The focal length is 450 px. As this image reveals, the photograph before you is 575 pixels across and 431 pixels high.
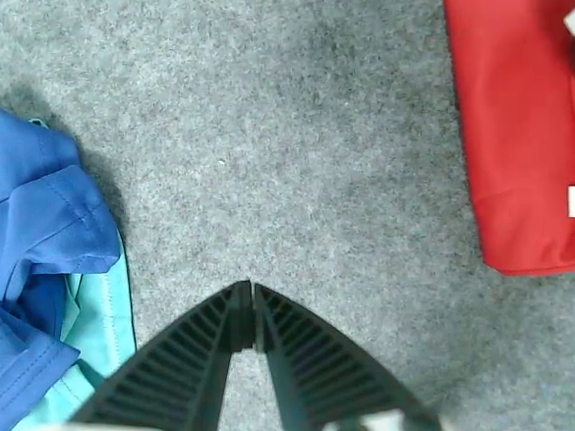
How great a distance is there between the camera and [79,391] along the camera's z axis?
0.19 meters

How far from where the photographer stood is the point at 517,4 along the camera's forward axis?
0.18 meters

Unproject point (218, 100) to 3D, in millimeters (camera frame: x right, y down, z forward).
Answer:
(-27, -46, 177)

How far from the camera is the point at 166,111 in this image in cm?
17.9

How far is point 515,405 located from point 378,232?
11.4 centimetres

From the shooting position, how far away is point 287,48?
0.17m

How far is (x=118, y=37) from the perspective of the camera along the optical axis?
0.17 metres

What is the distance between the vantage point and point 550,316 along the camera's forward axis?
0.688 ft

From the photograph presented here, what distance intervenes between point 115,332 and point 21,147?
85 mm

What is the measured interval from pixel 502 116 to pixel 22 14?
196 mm

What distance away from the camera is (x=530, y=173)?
7.18 inches

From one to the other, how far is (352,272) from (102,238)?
0.346 feet

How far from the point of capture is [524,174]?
0.599 feet

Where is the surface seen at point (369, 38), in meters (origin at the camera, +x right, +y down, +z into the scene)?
(0.031, -0.067, 0.170)

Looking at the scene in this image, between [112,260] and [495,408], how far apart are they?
19.1cm

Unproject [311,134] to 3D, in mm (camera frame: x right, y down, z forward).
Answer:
(9, -32, 180)

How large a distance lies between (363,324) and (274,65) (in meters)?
0.12

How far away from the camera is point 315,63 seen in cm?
17.2
